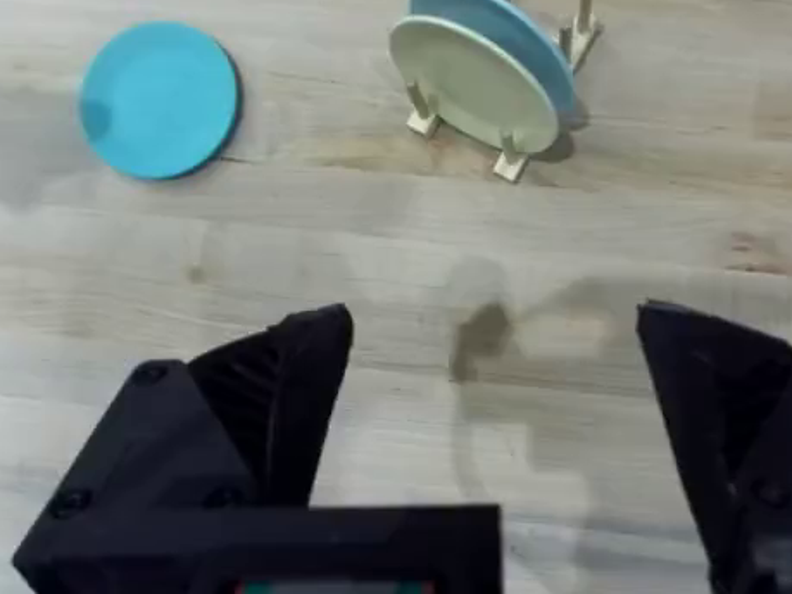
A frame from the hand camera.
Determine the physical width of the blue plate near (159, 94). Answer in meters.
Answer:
0.117m
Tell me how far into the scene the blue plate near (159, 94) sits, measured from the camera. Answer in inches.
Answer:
17.8in
